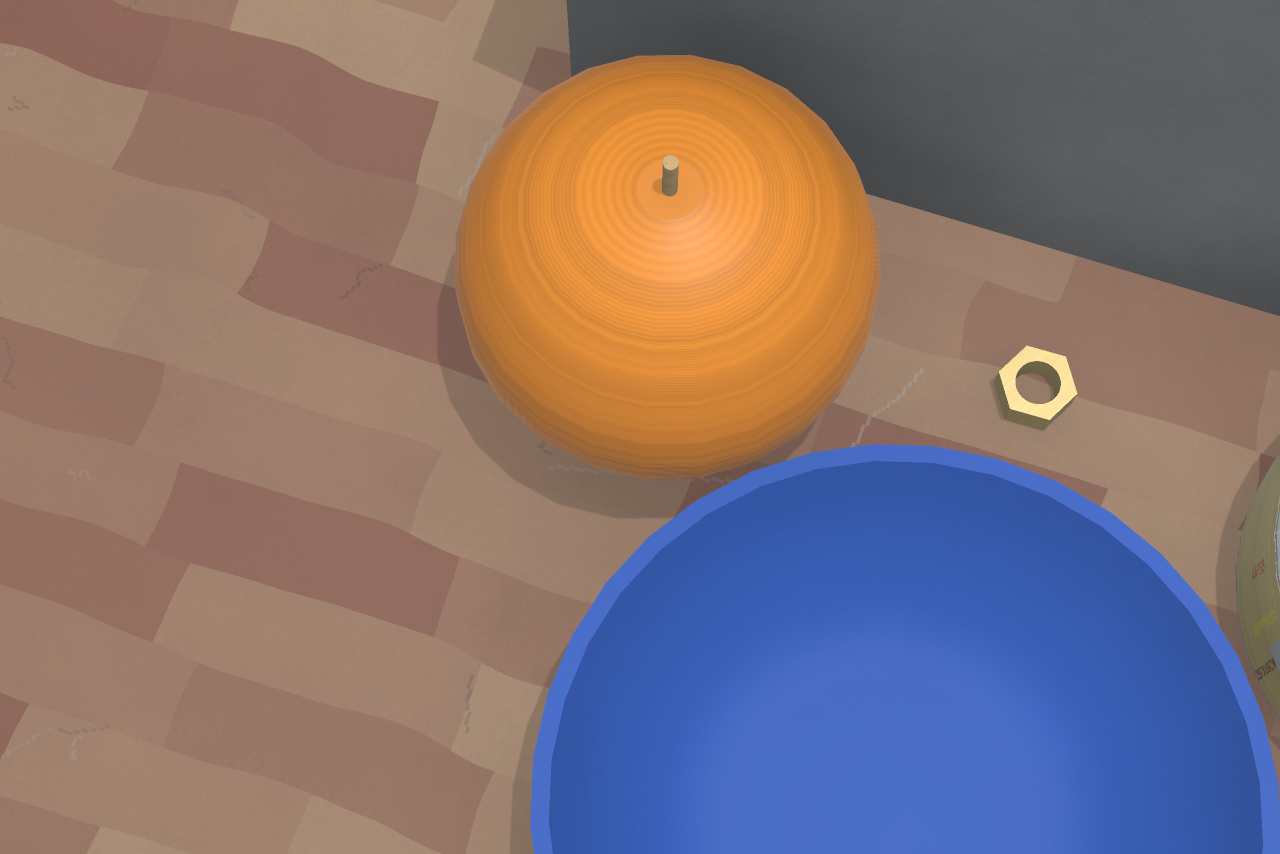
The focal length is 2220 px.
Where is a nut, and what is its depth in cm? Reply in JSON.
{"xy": [1044, 368], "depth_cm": 41.1}
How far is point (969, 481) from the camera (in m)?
0.38
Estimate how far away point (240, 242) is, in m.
0.42
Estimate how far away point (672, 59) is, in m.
0.37
